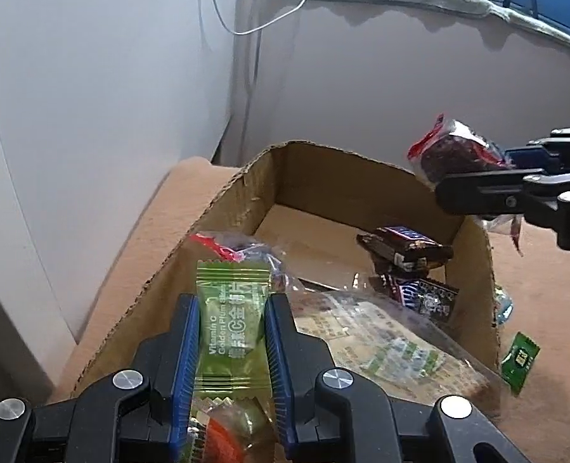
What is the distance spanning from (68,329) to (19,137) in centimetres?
12.1

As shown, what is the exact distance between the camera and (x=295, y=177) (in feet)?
1.03

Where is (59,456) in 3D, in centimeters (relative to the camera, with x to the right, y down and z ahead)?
(-4.4, 4.8, 6.1)

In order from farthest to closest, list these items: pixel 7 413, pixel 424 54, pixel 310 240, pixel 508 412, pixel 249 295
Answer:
pixel 424 54 > pixel 310 240 > pixel 508 412 > pixel 249 295 > pixel 7 413

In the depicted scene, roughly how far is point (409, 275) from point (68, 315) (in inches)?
8.62

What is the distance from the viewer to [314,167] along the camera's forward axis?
1.003 feet

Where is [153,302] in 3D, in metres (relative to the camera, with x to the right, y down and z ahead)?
(-0.062, 0.035, 0.177)

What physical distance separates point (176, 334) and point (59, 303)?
14.3 cm

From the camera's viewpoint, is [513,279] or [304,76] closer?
[513,279]

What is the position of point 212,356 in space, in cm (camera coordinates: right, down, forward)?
(-2.2, 3.9, 11.7)

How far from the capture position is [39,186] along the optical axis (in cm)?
16.3

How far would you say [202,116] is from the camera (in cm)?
49.8

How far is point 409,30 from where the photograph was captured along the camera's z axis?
629 millimetres

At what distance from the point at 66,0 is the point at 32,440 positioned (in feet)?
0.61

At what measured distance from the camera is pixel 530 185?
131 mm

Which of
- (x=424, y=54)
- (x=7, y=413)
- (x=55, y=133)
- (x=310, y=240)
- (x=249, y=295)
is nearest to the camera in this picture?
(x=7, y=413)

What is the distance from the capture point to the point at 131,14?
0.22 m

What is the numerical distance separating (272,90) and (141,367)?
0.72 metres

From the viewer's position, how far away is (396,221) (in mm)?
308

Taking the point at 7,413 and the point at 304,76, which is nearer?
the point at 7,413

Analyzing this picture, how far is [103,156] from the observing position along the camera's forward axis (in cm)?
23.2

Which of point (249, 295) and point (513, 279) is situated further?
point (513, 279)

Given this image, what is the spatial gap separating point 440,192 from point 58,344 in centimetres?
21.4
